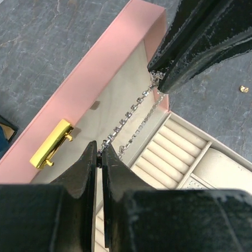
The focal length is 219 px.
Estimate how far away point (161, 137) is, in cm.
29.8
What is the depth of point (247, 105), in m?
0.36
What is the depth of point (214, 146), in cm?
28.3
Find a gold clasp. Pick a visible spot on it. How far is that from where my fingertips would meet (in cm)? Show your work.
Where the fingertips would meet: pixel (99, 146), depth: about 14.9 cm
Gold clasp: pixel (52, 143), depth: about 12.8 cm
Forward = object depth - fingertip depth = 12.8 - 14.9 = -2.1 cm
Right of the fingertips: about -2.8 cm
Down from the fingertips: about -0.4 cm
Distance = sqrt(forward^2 + right^2 + down^2) = sqrt((-2.1)^2 + (-2.8)^2 + (-0.4)^2) = 3.5 cm
